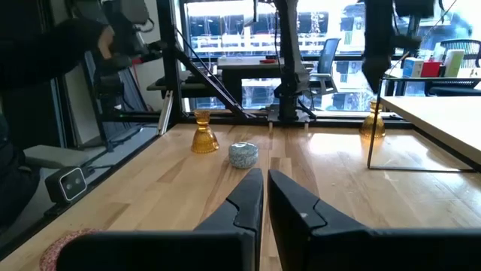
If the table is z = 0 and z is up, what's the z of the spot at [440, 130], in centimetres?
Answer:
14.7 centimetres
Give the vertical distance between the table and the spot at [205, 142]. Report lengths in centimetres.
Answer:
2.2 centimetres
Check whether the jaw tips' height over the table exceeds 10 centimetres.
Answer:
yes
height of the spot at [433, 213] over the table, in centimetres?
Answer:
0.0 centimetres
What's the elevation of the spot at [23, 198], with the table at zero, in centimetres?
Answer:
1.9 centimetres
